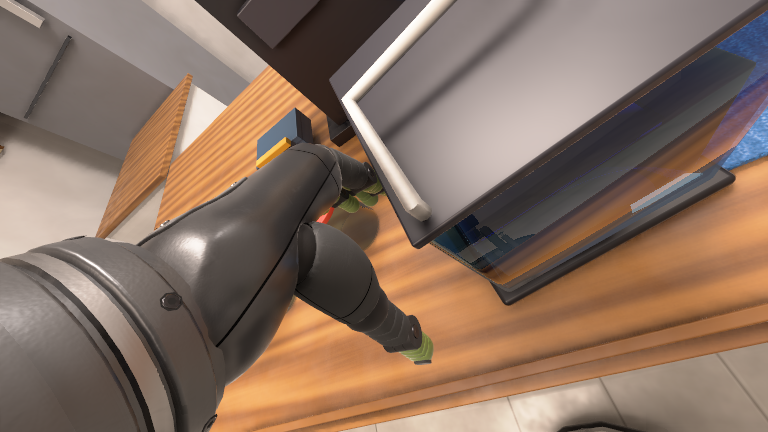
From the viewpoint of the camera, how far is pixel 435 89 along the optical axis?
0.179m

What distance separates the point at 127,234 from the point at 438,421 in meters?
1.943

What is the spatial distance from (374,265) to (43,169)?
3.009 m

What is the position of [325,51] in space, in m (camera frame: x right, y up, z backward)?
(-0.098, 0.276, -0.470)

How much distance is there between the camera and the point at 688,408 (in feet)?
2.545

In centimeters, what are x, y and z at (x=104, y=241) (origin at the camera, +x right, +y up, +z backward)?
(-6.2, -0.6, -6.2)

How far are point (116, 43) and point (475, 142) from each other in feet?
7.939

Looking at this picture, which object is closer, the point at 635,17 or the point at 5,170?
the point at 635,17

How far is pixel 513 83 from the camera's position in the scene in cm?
14.8

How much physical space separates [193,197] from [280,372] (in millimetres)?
810

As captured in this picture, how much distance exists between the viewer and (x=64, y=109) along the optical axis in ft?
5.912

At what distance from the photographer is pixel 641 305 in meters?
0.267

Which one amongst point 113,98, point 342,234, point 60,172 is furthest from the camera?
point 60,172

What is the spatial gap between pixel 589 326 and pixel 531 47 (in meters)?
0.274

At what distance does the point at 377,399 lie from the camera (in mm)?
379

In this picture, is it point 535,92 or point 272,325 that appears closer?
point 272,325

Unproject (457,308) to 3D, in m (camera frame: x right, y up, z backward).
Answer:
(0.095, -0.120, -0.362)

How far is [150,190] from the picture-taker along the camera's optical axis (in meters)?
1.372

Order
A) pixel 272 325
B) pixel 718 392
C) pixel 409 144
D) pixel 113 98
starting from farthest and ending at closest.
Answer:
pixel 113 98 > pixel 718 392 > pixel 409 144 > pixel 272 325

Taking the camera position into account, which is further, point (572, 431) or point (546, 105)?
point (572, 431)

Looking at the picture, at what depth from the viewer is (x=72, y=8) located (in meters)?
1.528

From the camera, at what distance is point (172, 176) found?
125.1cm

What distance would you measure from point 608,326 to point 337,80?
0.350 m
